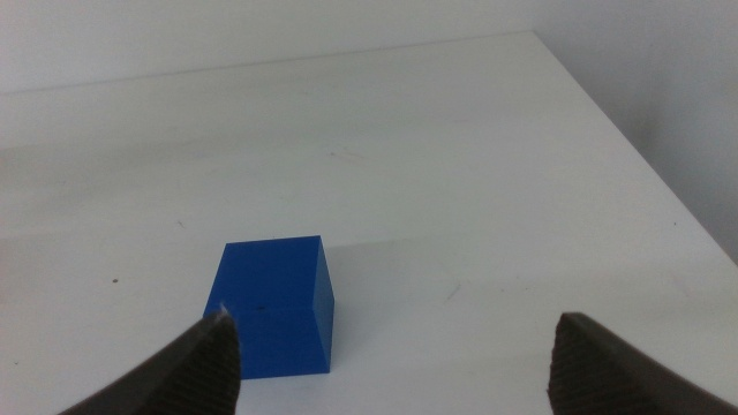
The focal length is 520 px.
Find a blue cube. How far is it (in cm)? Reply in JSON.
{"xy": [272, 289], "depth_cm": 25.0}
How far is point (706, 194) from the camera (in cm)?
54.9
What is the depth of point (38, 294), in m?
0.342
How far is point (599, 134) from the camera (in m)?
0.423
